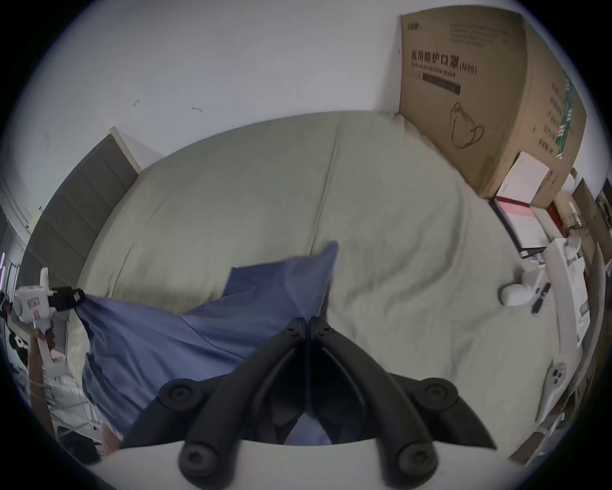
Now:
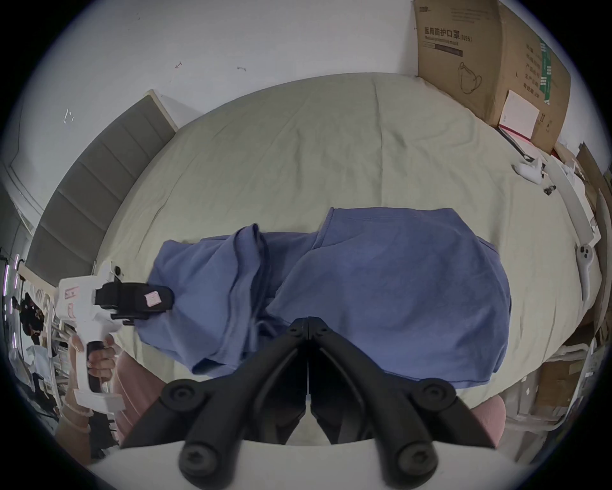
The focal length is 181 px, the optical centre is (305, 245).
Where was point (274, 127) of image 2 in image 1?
[194, 233]
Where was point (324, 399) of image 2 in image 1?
on the gripper
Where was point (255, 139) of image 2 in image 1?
[173, 252]
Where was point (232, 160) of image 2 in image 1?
[153, 281]
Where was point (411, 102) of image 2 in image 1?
[376, 178]
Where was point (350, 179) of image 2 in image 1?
hidden
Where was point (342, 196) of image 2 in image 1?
hidden
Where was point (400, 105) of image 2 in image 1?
[356, 191]
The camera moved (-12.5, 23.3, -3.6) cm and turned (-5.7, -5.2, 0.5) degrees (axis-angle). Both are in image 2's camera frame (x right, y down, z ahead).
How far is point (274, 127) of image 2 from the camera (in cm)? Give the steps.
Same point in image 1: (194, 233)
Lens distortion: too large to triangulate
Depth ≈ 38.2 cm
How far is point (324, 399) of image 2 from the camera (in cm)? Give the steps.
Same point in image 1: it moves with the camera, so can't triangulate
Depth ≈ 6.7 cm
